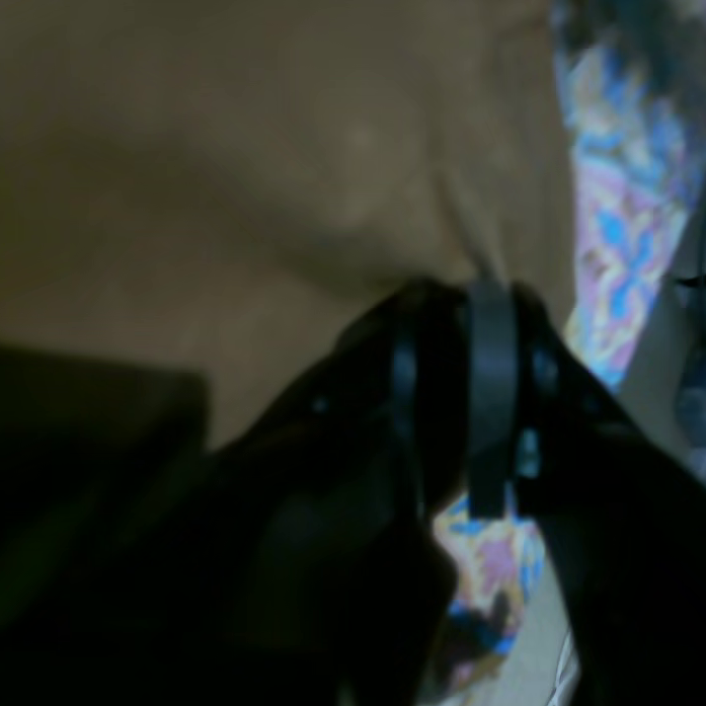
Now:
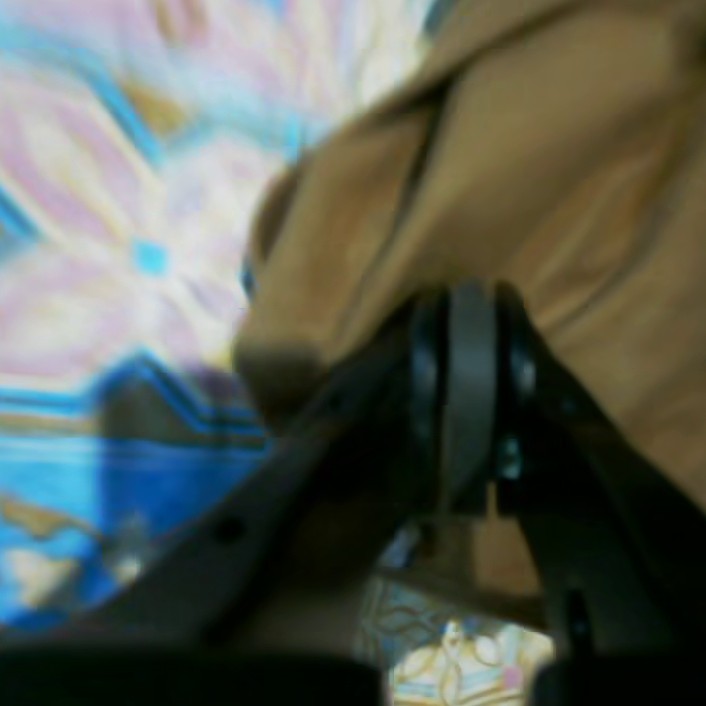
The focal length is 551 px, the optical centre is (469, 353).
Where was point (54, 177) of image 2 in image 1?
out of view
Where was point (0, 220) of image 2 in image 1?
out of view
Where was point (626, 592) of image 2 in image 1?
on the gripper
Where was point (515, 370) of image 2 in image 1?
moved
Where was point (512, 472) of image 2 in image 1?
on the gripper
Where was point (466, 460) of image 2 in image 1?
moved
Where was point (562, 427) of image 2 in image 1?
on the gripper
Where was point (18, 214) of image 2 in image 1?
out of view
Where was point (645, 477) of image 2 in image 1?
on the gripper
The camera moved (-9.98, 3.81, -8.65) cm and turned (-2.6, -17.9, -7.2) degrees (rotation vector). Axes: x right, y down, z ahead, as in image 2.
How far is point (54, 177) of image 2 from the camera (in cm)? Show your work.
Match in image 1: out of view, so can't triangulate
Depth by eye ≈ 12.1 cm
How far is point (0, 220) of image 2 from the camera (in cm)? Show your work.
Match in image 1: out of view, so can't triangulate
Depth by eye ≈ 11.7 cm
